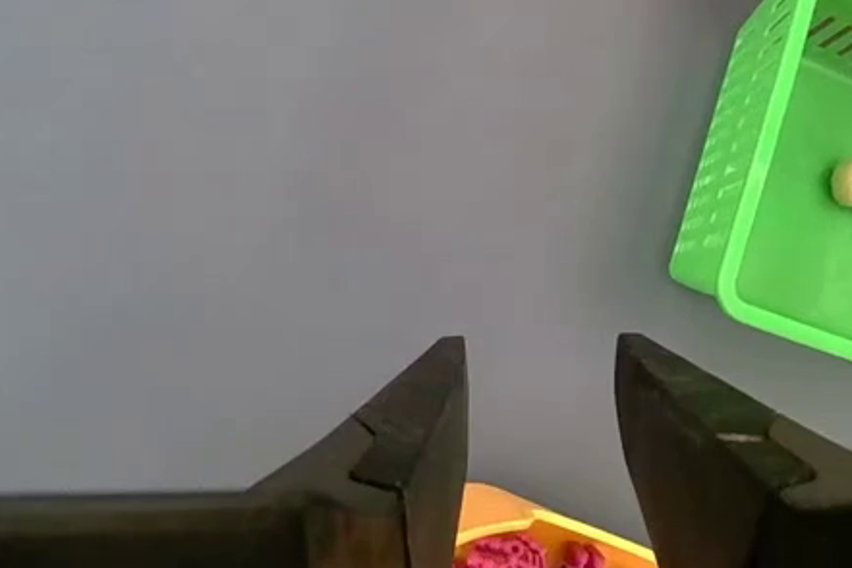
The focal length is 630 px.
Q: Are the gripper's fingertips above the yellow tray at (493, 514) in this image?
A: yes
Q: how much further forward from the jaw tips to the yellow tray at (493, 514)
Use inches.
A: 1.1
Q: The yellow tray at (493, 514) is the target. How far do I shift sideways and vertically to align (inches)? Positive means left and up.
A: 0.3, -2.1
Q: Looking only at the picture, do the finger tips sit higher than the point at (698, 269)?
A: no
